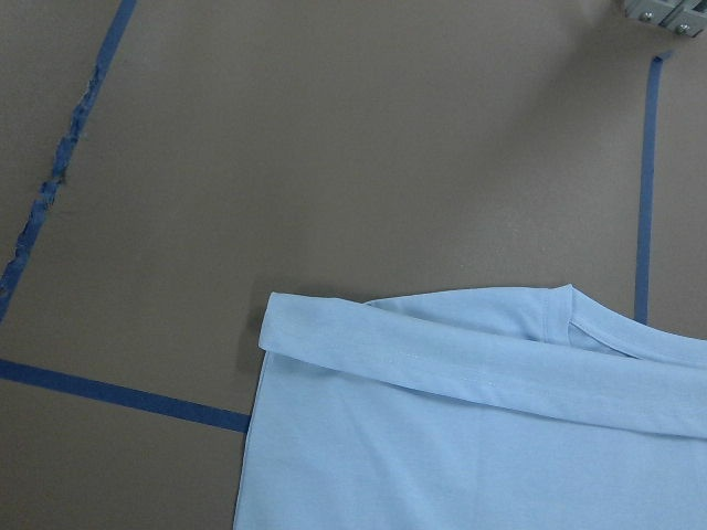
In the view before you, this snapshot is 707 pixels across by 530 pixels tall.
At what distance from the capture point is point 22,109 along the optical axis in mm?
327

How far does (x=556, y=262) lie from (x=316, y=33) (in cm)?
23.7

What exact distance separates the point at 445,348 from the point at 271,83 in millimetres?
216

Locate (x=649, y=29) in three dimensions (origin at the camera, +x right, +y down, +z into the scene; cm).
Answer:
(24.4, -19.7, 42.2)

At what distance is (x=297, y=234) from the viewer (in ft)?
1.092

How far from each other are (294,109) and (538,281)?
204mm

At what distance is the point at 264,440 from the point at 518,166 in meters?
0.254

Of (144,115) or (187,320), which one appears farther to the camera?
(144,115)

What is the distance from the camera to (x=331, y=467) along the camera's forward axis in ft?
0.974

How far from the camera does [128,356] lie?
0.976ft

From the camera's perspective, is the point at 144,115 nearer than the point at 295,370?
No

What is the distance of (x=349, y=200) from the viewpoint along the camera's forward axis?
1.130 ft

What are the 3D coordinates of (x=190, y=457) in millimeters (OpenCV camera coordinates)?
(-92, 106, 288)

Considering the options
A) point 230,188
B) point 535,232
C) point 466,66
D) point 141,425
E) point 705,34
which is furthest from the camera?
point 705,34

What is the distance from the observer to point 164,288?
31.1cm

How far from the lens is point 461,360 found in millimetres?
320

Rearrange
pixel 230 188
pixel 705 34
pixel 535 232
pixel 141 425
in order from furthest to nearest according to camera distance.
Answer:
pixel 705 34 → pixel 535 232 → pixel 230 188 → pixel 141 425

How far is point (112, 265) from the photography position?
12.19 inches

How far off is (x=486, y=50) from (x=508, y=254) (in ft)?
0.536

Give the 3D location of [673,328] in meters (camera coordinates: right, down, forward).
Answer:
(0.221, 0.042, 0.355)

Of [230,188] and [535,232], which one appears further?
[535,232]

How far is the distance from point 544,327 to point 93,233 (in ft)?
0.955

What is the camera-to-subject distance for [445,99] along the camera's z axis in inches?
14.81
